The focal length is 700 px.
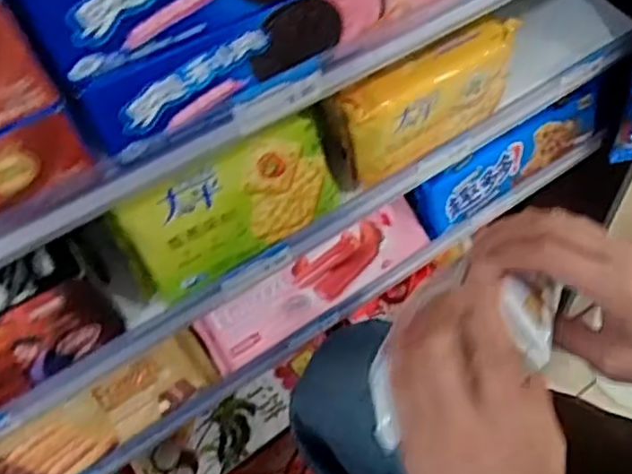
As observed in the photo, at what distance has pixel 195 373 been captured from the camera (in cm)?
59.4

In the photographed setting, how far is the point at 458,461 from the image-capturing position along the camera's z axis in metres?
0.329

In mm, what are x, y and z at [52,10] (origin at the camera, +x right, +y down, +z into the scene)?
(-97, -85, 272)

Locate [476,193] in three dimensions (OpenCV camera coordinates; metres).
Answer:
(0.149, -0.040, 0.633)

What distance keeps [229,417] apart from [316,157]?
0.363m

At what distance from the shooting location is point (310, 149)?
448mm

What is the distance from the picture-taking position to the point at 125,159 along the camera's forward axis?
344mm

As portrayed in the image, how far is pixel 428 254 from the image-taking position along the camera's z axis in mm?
645

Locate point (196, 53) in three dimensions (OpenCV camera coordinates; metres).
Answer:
(-0.053, -0.083, 0.321)

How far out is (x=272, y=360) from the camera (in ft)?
2.054

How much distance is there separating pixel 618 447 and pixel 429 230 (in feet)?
0.797

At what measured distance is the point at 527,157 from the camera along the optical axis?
0.647 metres

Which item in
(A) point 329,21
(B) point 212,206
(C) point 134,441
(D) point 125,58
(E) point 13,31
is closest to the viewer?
(E) point 13,31

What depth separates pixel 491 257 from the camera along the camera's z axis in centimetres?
37.5

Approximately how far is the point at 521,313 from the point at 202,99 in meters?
0.195

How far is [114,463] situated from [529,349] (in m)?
0.373

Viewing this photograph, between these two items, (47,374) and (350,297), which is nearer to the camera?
(47,374)

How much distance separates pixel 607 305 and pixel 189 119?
233 millimetres

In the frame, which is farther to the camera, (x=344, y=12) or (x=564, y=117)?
(x=564, y=117)

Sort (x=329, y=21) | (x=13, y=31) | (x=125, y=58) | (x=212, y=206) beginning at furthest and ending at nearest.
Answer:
(x=212, y=206), (x=329, y=21), (x=125, y=58), (x=13, y=31)

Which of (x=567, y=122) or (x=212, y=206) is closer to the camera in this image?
(x=212, y=206)

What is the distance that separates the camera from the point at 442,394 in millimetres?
330

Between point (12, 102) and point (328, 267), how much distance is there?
13.84 inches
